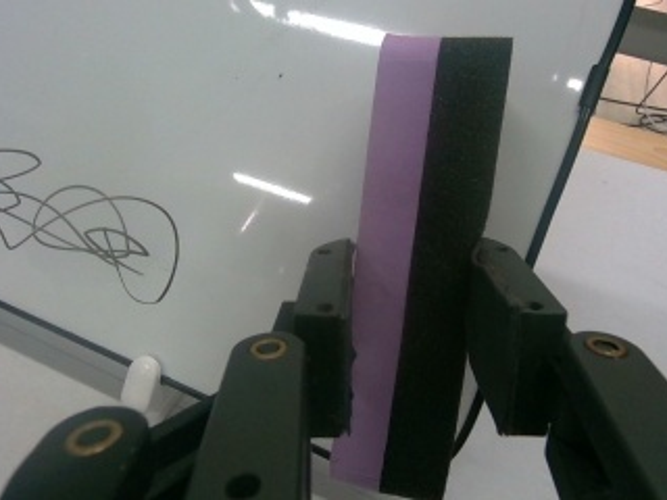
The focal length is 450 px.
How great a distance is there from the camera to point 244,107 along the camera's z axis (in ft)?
0.530

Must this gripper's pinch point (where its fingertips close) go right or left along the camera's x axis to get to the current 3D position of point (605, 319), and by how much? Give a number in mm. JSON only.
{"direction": "right", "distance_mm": 134}

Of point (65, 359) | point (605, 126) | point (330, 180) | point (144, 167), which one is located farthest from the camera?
point (605, 126)

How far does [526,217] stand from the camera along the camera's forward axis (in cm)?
13.9

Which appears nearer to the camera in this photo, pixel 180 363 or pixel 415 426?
pixel 415 426

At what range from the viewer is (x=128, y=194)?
0.586ft

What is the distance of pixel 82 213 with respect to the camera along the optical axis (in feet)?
0.609

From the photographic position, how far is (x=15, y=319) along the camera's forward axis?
0.750 feet

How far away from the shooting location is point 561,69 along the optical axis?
0.431 ft

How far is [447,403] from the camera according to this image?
94 millimetres

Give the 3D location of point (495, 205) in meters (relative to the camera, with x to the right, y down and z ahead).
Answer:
(0.052, -0.014, 0.141)

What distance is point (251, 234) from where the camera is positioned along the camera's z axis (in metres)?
0.166

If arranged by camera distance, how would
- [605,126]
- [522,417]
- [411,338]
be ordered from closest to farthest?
[522,417], [411,338], [605,126]

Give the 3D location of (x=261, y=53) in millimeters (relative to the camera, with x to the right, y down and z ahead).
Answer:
(-24, -68, 158)

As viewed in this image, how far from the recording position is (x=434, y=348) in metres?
0.091

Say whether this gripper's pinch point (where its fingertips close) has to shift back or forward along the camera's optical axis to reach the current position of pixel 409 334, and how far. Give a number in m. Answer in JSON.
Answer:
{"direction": "back", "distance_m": 0.020}

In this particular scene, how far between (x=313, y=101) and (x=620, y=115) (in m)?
1.912

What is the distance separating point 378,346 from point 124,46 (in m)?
0.151

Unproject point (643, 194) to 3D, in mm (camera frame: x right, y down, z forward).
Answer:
(227, -40, 313)

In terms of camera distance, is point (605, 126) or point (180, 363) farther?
point (605, 126)

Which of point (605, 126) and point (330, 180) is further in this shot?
point (605, 126)

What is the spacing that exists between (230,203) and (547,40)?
0.384ft

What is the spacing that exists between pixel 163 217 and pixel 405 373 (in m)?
0.120

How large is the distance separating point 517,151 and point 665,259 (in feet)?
0.685

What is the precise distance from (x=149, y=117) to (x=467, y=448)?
0.187m

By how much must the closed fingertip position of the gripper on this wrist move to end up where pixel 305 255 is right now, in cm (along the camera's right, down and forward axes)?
(-2.7, -0.5, 4.9)

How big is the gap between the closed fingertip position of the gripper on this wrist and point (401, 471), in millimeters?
44
